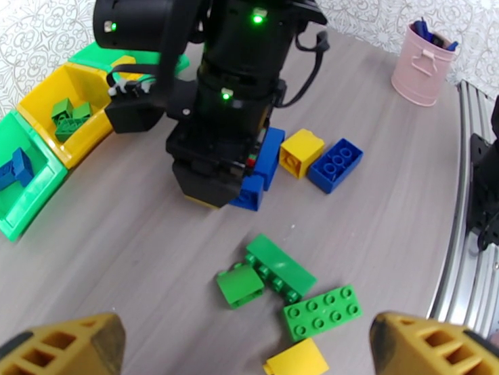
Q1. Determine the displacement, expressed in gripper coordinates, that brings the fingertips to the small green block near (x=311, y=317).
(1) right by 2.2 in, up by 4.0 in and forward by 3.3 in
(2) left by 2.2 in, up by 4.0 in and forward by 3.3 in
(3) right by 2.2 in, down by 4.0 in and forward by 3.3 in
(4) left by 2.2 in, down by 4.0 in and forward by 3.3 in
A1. (3) right by 2.2 in, down by 4.0 in and forward by 3.3 in

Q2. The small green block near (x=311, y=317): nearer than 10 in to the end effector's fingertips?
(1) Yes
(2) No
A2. (1) Yes

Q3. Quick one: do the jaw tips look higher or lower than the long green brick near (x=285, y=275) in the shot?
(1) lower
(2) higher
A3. (1) lower

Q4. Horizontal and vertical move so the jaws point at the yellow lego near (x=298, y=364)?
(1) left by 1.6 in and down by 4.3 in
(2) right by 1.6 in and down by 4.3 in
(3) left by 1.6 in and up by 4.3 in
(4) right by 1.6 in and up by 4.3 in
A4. (2) right by 1.6 in and down by 4.3 in

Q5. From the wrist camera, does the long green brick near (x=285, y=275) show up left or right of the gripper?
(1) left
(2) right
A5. (2) right

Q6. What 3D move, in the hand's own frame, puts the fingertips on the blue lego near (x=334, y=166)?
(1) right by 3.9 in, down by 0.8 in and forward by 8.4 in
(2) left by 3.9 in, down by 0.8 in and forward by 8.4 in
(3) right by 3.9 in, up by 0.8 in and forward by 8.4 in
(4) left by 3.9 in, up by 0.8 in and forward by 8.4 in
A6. (1) right by 3.9 in, down by 0.8 in and forward by 8.4 in

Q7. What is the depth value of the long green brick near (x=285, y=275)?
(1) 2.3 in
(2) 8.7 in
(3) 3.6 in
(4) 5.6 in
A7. (2) 8.7 in

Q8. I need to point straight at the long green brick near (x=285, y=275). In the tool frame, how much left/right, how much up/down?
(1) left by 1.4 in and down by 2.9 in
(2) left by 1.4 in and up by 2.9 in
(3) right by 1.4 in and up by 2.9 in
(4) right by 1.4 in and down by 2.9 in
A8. (4) right by 1.4 in and down by 2.9 in

